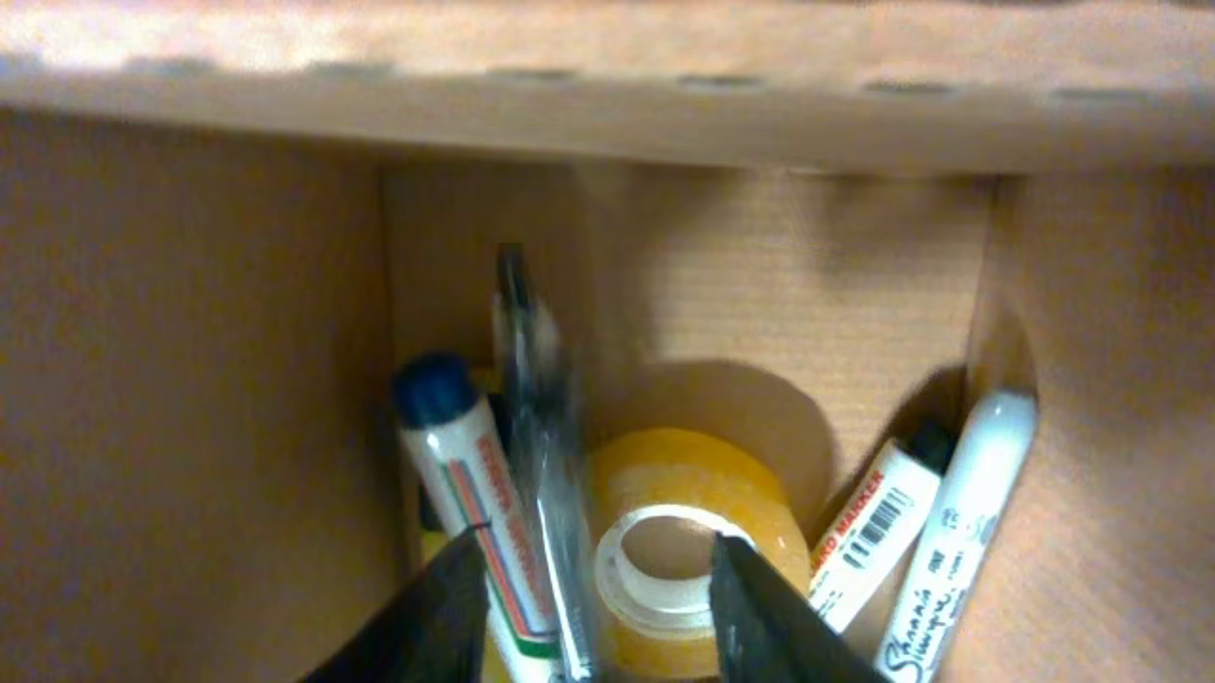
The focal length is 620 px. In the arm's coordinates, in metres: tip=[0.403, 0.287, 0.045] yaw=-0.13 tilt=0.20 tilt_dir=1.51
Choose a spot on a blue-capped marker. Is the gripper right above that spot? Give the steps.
Blue-capped marker: pixel (452, 498)
Going straight down, the gripper lands at: (605, 459)
Error right in the image ≈ -0.029 m
Error up in the image ≈ -0.002 m
Image right, in the arm's axes = (cos(yaw), sin(yaw)) = (cos(-0.13), sin(-0.13)) = (0.992, -0.130)
Image up, in the arm's axes = (-sin(yaw), cos(yaw)) = (0.130, 0.992)
Move = error right × image right + error up × image up = -0.029 × (0.992, -0.130) + (-0.002) × (0.130, 0.992) = (-0.029, 0.002) m
Goal = tip + move = (0.403, 0.287) + (-0.029, 0.002) = (0.374, 0.289) m
Distance to move = √((-0.029)² + 0.002²) = 0.029 m
Lined up (within 0.02 m)? 0.029 ≥ 0.02, so no
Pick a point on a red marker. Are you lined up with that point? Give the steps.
Red marker: pixel (883, 522)
Going straight down, the gripper lands at: (605, 459)
Error right in the image ≈ 0.060 m
Error up in the image ≈ -0.014 m
Image right, in the arm's axes = (cos(yaw), sin(yaw)) = (cos(-0.13), sin(-0.13)) = (0.992, -0.130)
Image up, in the arm's axes = (-sin(yaw), cos(yaw)) = (0.130, 0.992)
Move = error right × image right + error up × image up = 0.060 × (0.992, -0.130) + (-0.014) × (0.130, 0.992) = (0.058, -0.022) m
Goal = tip + move = (0.403, 0.287) + (0.058, -0.022) = (0.461, 0.265) m
Distance to move = √(0.058² + (-0.022)²) = 0.062 m
Lined up (within 0.02 m)? 0.062 ≥ 0.02, so no
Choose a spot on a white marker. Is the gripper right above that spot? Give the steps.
White marker: pixel (972, 511)
Going straight down, the gripper lands at: (605, 459)
Error right in the image ≈ 0.072 m
Error up in the image ≈ -0.006 m
Image right, in the arm's axes = (cos(yaw), sin(yaw)) = (cos(-0.13), sin(-0.13)) = (0.992, -0.130)
Image up, in the arm's axes = (-sin(yaw), cos(yaw)) = (0.130, 0.992)
Move = error right × image right + error up × image up = 0.072 × (0.992, -0.130) + (-0.006) × (0.130, 0.992) = (0.071, -0.015) m
Goal = tip + move = (0.403, 0.287) + (0.071, -0.015) = (0.474, 0.272) m
Distance to move = √(0.071² + (-0.015)²) = 0.073 m
Lined up (within 0.02 m)? 0.073 ≥ 0.02, so no
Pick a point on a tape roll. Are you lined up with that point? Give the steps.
Tape roll: pixel (684, 541)
Going straight down, the gripper lands at: (605, 459)
Error right in the image ≈ 0.019 m
Error up in the image ≈ -0.028 m
Image right, in the arm's axes = (cos(yaw), sin(yaw)) = (cos(-0.13), sin(-0.13)) = (0.992, -0.130)
Image up, in the arm's axes = (-sin(yaw), cos(yaw)) = (0.130, 0.992)
Move = error right × image right + error up × image up = 0.019 × (0.992, -0.130) + (-0.028) × (0.130, 0.992) = (0.015, -0.030) m
Goal = tip + move = (0.403, 0.287) + (0.015, -0.030) = (0.418, 0.257) m
Distance to move = √(0.015² + (-0.030)²) = 0.034 m
Lined up (within 0.02 m)? 0.034 ≥ 0.02, so no
